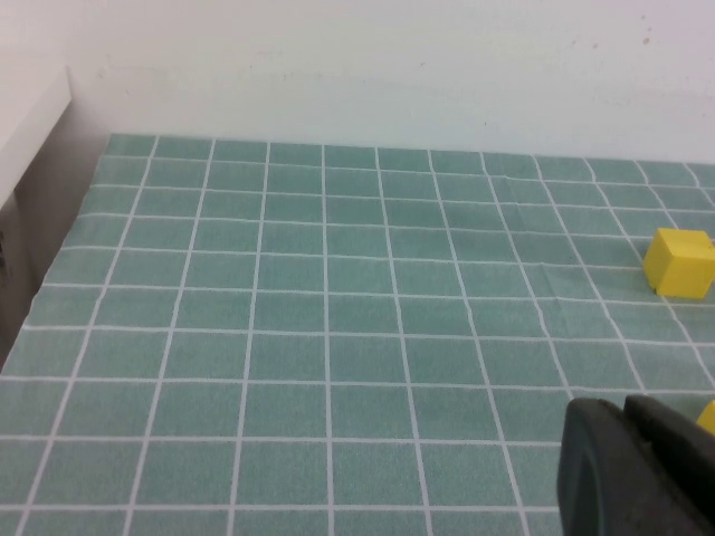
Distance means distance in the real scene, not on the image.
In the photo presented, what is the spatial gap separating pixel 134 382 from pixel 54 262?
13.4 cm

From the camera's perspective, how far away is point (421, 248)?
0.535 m

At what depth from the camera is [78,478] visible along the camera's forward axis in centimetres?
35.0

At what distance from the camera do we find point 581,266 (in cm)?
53.6

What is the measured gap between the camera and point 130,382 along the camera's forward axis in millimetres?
403

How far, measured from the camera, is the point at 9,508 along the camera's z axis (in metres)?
0.334

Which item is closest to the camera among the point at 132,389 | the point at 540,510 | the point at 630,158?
the point at 540,510

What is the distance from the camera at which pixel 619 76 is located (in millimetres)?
632

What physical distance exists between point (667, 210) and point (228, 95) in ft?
1.340

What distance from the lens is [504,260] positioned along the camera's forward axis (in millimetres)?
532

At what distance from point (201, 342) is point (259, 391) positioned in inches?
2.21

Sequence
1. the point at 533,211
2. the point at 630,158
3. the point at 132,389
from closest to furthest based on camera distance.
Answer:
1. the point at 132,389
2. the point at 533,211
3. the point at 630,158

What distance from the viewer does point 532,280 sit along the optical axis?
20.25 inches

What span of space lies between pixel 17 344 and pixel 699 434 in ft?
1.345

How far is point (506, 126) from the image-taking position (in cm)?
65.7

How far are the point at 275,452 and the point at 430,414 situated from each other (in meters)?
0.095

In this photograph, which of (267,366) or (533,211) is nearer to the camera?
(267,366)

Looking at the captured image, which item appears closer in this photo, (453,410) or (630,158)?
(453,410)

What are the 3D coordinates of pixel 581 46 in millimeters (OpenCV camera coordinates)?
(198, -205, 612)

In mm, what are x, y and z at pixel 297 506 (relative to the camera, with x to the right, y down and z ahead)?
(-32, 118, 350)

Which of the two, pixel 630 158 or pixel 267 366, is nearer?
pixel 267 366

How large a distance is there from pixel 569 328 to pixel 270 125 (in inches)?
13.17

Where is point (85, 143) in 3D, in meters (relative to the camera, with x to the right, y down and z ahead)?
(-0.257, -0.124, 0.641)
